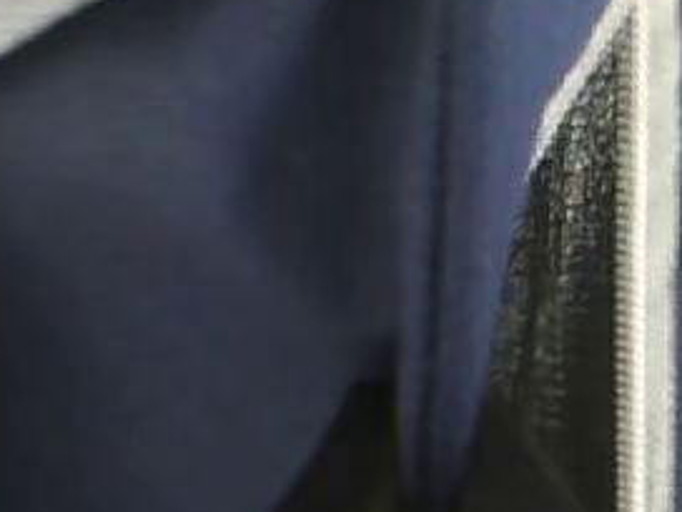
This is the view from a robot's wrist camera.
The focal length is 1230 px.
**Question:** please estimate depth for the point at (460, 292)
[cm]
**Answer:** 10.6cm

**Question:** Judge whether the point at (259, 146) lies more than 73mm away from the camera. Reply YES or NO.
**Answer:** YES

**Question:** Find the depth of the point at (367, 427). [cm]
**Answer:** 10.7cm

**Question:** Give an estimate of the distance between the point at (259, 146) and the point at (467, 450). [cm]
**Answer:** 3.8cm

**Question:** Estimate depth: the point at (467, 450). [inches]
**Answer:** 4.0in

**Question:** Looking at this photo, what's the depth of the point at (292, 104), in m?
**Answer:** 0.119m

